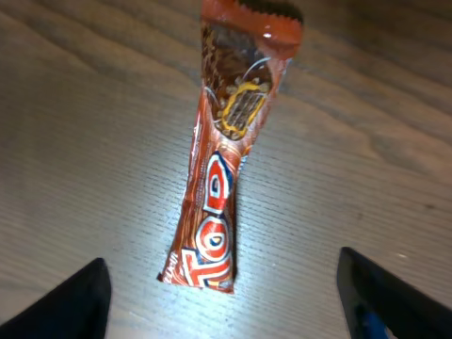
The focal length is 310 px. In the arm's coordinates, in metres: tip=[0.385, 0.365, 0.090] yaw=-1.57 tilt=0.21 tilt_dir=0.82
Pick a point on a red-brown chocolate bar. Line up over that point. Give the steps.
Red-brown chocolate bar: at (250, 27)
Spot straight below the gripper: (241, 179)
Offset right in the picture ≈ 0.004 m
Offset up in the picture ≈ 0.084 m
Picture right, in the arm's axes = (cos(yaw), sin(yaw)) = (cos(-1.57), sin(-1.57)) = (0.001, -1.000)
Picture up, in the arm's axes = (-sin(yaw), cos(yaw)) = (1.000, 0.001)
Move = offset right * picture right + offset up * picture up = 0.004 * (0.001, -1.000) + 0.084 * (1.000, 0.001) = (0.084, -0.004) m
Target = tip + move = (0.385, 0.365) + (0.084, -0.004) = (0.469, 0.361) m
Distance to move = sqrt(0.084^2 + (-0.004)^2) = 0.084 m
Already lined up (within 0.02 m)? 0.084 >= 0.02, so no
